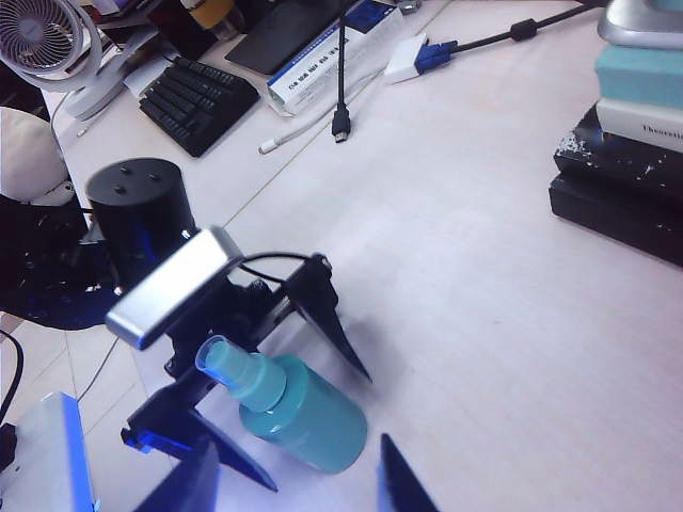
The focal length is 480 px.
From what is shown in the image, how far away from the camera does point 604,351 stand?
0.873 ft

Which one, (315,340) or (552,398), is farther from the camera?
(315,340)

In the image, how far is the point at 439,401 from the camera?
0.981 ft

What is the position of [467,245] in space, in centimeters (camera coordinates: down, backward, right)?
(-0.6, -36.0, 8.9)

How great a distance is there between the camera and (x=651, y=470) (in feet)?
0.733

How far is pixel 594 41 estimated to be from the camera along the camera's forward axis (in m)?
0.422

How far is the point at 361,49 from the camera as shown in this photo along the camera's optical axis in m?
0.607

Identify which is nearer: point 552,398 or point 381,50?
point 552,398

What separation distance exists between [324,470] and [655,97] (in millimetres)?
279

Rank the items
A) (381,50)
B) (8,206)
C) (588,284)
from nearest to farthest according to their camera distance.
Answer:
(588,284)
(8,206)
(381,50)

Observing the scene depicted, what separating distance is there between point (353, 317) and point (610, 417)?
0.185 m

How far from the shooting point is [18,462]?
18.33 inches

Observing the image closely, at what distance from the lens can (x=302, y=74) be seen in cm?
61.1

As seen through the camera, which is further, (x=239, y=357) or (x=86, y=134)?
(x=86, y=134)

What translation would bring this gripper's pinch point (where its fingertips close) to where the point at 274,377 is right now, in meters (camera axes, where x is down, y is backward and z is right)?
(0.027, -0.158, -0.029)

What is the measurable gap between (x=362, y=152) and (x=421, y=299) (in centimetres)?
20.9

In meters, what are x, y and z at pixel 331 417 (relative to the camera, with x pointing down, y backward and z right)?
(0.094, -0.280, -0.009)

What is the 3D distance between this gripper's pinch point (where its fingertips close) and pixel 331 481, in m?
0.233

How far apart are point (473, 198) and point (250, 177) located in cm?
29.8

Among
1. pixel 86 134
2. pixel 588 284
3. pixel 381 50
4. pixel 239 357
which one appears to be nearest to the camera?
pixel 239 357

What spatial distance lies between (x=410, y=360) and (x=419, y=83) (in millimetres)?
325

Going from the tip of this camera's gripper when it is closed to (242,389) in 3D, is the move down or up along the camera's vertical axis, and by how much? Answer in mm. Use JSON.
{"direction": "down", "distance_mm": 30}

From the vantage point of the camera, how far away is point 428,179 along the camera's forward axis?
0.426 meters

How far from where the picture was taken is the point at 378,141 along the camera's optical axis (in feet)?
1.638

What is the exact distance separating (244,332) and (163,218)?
0.086 metres

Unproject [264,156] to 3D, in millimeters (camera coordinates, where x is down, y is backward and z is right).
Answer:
(-121, -599, -103)

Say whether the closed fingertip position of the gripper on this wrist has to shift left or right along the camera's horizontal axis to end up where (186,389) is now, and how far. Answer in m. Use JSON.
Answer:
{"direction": "left", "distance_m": 0.085}
